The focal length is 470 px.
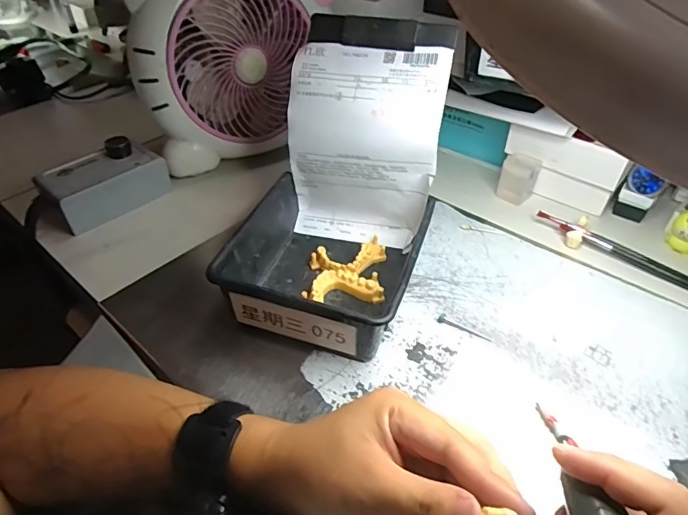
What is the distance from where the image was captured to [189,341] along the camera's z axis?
420 mm

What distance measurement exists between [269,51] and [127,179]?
0.768 ft

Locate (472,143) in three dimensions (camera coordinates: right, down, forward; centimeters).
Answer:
(18.0, -16.1, 67.2)

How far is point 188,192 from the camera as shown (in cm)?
56.1

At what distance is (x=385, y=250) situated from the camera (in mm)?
493

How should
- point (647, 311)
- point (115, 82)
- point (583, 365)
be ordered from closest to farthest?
point (583, 365), point (647, 311), point (115, 82)

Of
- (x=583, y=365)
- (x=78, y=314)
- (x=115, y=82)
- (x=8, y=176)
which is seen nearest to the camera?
(x=583, y=365)

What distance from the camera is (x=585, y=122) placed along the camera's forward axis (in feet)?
0.546

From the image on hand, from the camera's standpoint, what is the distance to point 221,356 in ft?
1.327

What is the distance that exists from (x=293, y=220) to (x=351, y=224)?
6.5 cm

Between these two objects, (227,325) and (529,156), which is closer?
(227,325)

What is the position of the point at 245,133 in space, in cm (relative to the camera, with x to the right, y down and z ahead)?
(-13.2, -16.6, 62.8)

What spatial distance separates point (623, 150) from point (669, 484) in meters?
0.132

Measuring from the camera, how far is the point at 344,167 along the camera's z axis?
18.95 inches

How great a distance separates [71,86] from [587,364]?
936mm

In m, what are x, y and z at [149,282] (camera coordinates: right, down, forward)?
(-0.199, 0.025, 0.473)

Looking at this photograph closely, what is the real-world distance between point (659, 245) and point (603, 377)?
9.13 inches

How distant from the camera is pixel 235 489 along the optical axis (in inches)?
10.59

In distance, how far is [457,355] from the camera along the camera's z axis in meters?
0.408

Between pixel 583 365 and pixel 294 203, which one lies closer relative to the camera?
pixel 583 365

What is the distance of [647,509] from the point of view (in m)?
0.189

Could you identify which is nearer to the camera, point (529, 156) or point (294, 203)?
point (294, 203)

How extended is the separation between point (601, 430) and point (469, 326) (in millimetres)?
127
